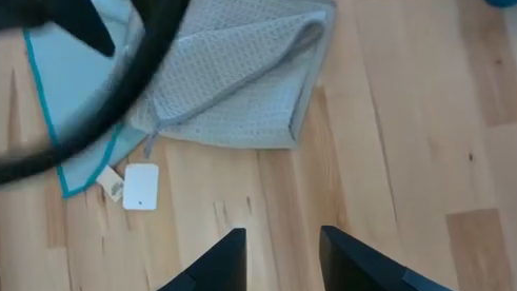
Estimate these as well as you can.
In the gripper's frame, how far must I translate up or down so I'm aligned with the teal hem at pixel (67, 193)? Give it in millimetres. 86 mm down.
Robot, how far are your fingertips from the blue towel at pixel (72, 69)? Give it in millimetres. 389 mm.
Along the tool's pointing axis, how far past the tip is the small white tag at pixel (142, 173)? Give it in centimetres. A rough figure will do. 25 cm.
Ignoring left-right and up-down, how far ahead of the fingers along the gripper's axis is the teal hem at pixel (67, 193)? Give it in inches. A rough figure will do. 10 in.
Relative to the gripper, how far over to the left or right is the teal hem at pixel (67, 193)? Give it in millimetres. 215 mm left.
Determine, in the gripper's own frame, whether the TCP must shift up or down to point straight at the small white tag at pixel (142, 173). Down.
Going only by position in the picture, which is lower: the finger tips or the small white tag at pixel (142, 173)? The finger tips.
